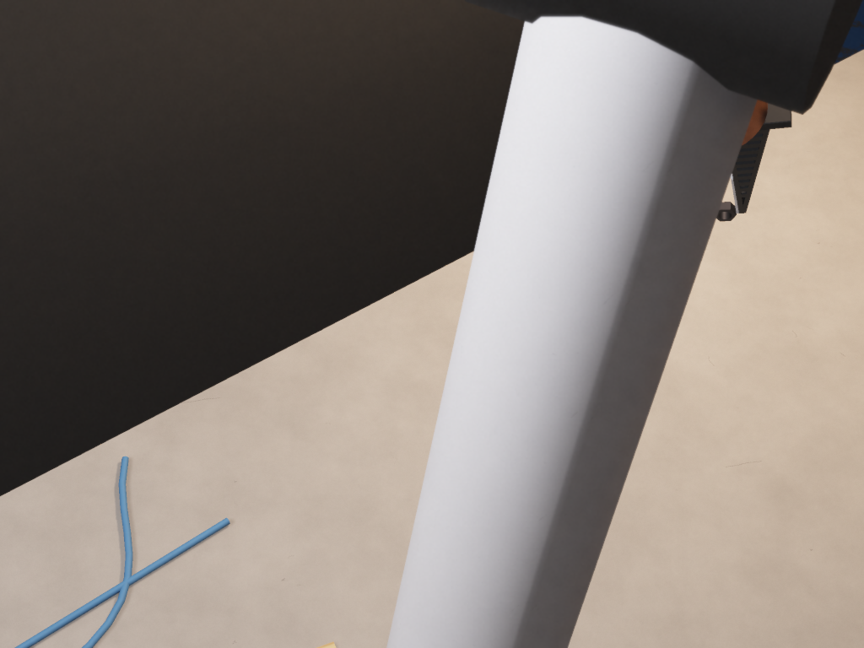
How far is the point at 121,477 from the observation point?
0.92 m

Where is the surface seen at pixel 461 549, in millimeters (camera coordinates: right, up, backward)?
(12, -91, -482)

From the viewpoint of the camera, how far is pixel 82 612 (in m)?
0.84

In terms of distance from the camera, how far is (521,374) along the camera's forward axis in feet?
1.41

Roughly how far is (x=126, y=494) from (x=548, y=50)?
63.8cm

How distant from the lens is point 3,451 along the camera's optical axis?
1264 mm

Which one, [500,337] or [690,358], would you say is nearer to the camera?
[500,337]

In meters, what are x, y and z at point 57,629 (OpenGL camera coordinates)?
(-0.260, -0.212, -0.832)

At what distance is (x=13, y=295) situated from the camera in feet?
3.75

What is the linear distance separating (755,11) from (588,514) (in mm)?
214

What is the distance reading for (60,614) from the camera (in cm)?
84.3

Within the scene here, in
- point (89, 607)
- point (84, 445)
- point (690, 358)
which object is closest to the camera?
point (89, 607)

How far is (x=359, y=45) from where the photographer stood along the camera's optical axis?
1.25m

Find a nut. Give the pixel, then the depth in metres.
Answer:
(726, 212), 0.809 metres

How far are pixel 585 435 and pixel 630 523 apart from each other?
512mm

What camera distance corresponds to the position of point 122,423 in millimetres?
1364

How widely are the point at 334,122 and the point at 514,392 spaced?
0.90 meters

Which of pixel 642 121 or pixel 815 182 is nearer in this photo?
pixel 642 121
